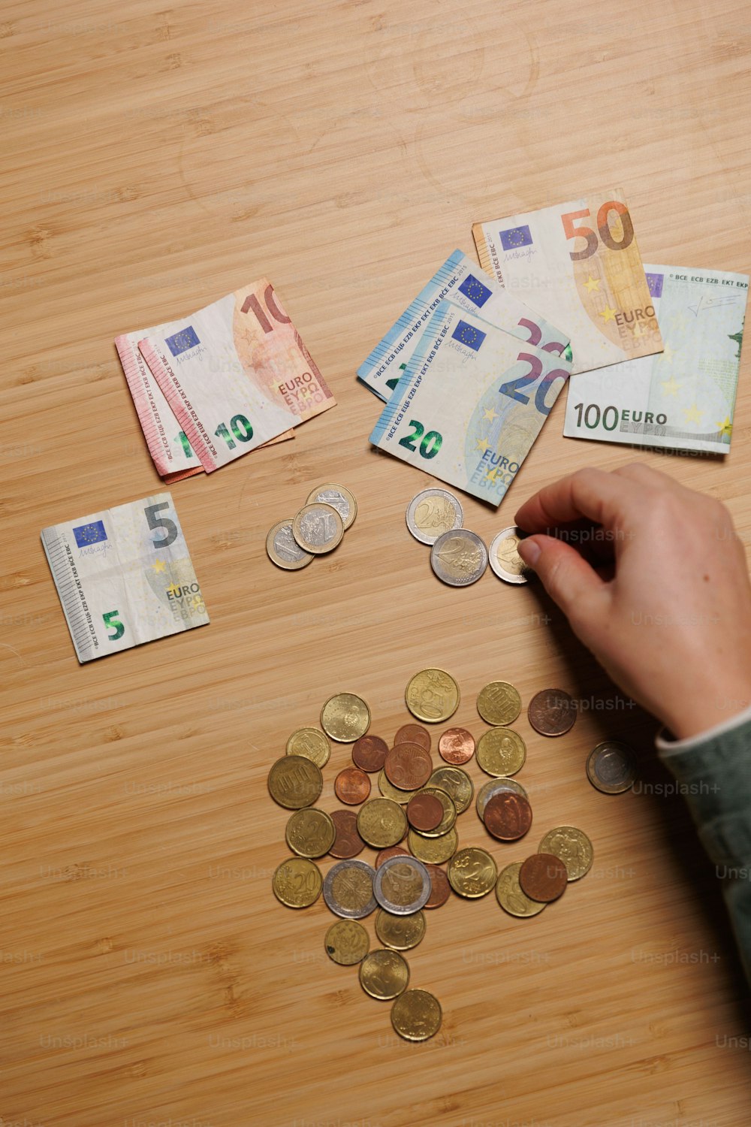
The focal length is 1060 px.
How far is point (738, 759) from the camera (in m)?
0.410
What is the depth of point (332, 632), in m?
0.487
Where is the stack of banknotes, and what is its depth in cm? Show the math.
Location: (221, 382)
Edges: (140, 421), (302, 344)
Size in pixels = sqrt((302 - 140)**2 + (421 - 344)**2) = 179 px
True size ~ 8.4 cm
Depth = focal length * true size / size in pixels = 1060 * 8.4 / 179 = 49.7 cm
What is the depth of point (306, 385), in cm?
49.5
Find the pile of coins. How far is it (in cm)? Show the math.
Location: (417, 827)
Edges: (329, 956), (514, 689)
Size in pixels = sqrt((514 - 329)**2 + (956 - 689)**2) = 325 px
True size ~ 14.5 cm
Depth = focal length * true size / size in pixels = 1060 * 14.5 / 325 = 47.3 cm
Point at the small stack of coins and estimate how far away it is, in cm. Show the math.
Location: (312, 527)
Edges: (272, 563), (351, 493)
Size in pixels = sqrt((351 - 272)**2 + (563 - 493)**2) = 106 px
True size ~ 4.8 cm
Depth = focal length * true size / size in pixels = 1060 * 4.8 / 106 = 48.0 cm
